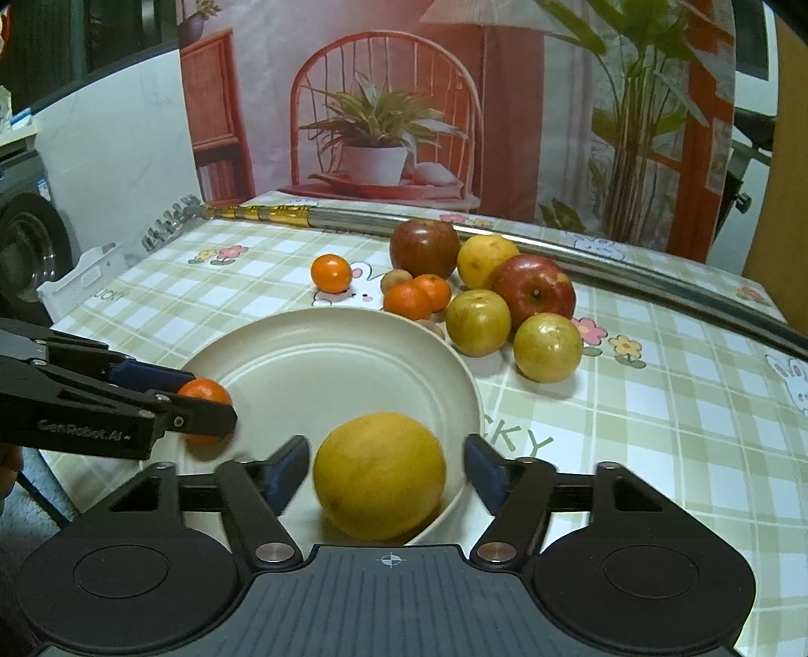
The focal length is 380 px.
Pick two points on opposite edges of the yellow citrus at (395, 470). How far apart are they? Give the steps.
Physical size ~ 4.9 cm
Endpoints: (316, 497), (443, 455)
Size in the image = sqrt((443 - 316)**2 + (497 - 455)**2) = 134 px
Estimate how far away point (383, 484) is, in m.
0.120
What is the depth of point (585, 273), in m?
0.349
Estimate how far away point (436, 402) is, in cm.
21.9
